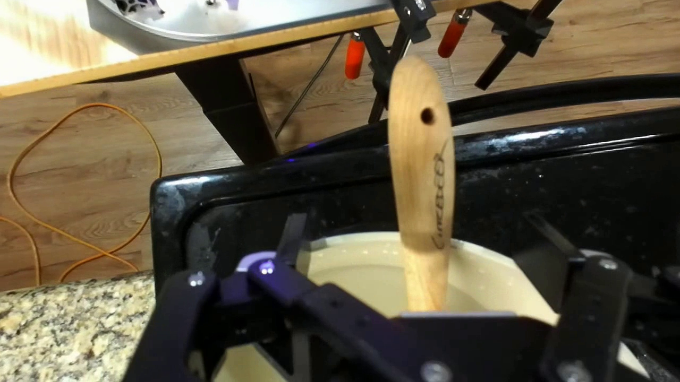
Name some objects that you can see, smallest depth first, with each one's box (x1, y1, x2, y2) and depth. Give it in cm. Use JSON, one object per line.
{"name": "wooden spatula", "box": [388, 57, 455, 311], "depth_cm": 13.4}
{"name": "black stove", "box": [151, 74, 680, 382], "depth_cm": 30.1}
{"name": "orange-handled clamp", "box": [345, 32, 366, 80], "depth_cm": 45.7}
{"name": "orange-handled clamp", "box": [438, 8, 472, 58], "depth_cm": 47.9}

